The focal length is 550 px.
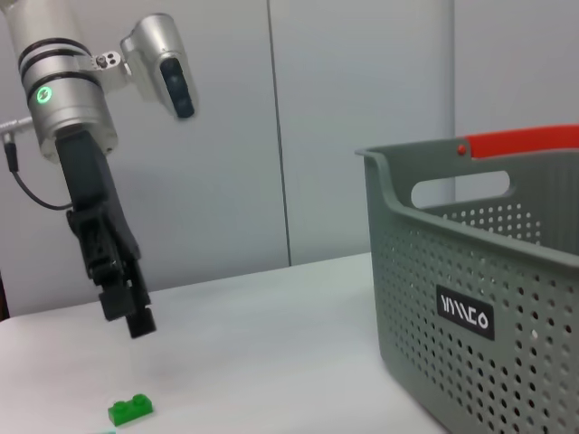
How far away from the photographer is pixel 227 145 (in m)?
0.803

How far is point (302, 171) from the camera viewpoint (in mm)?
839

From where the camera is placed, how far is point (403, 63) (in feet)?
2.737

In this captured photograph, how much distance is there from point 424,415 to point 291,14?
1.905 feet

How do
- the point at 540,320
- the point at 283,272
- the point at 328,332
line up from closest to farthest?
the point at 540,320 → the point at 328,332 → the point at 283,272

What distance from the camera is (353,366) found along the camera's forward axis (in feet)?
1.649

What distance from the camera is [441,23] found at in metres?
0.831

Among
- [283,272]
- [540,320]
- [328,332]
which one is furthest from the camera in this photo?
[283,272]

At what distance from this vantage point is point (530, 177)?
21.31 inches

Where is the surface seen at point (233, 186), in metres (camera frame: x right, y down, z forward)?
(-0.091, -0.051, 0.818)

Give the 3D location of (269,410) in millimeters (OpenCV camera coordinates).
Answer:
(-21, 153, 445)

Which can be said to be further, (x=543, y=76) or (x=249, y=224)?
(x=249, y=224)

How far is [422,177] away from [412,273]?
0.454ft

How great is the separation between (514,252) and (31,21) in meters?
0.450

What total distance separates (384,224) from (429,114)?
0.479 meters

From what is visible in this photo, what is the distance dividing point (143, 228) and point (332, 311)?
324mm

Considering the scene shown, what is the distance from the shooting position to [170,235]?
808 millimetres

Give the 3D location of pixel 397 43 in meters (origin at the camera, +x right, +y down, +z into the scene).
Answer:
(0.154, -0.265, 0.825)

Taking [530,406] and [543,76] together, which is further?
[543,76]

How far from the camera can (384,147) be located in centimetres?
48.5

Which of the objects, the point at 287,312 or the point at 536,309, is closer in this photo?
the point at 536,309

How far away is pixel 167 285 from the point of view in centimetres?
81.4

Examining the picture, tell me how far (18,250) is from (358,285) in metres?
0.445
